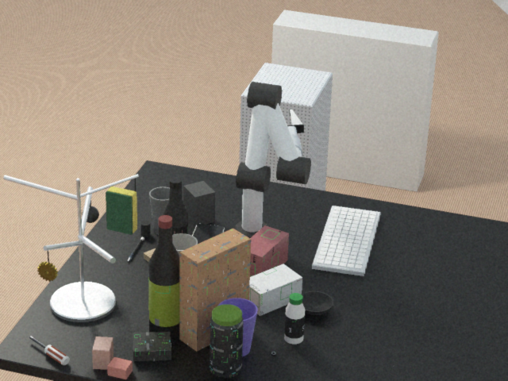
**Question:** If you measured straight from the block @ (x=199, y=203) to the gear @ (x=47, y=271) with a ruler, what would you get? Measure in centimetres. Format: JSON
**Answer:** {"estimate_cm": 57}

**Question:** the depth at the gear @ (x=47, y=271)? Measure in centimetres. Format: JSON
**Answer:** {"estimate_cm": 301}

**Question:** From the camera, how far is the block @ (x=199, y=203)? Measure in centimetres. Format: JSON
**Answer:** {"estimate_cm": 345}

